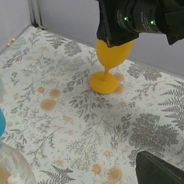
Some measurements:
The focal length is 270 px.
Q: Need the closer of the patterned table at (169,119) and the spot at (78,59) to the camera. Answer in JSON.
A: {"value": "patterned table at (169,119)"}
Q: What's the range from the camera to the spot at (110,63)? Give it in m. Answer in JSON.
A: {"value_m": 0.623}
Q: What distance separates the spot at (47,102) from the patterned table at (169,119)? Give it in m. Answer in JSON.
A: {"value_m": 0.299}
Q: Measure the spot at (47,118) to the spot at (147,117), straight line. Give it in m. Answer in JSON.
A: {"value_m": 0.240}
Q: What's the camera depth reading for the spot at (47,102)? Give it in m. Answer in JSON.
A: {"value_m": 0.676}
Q: Depth estimate for the spot at (57,136), please. Give it in m. Answer in JSON.
A: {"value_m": 0.608}
Q: From this vantage point, how far off is the spot at (147,117)? Give it in m. Answer in JSON.
A: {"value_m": 0.651}
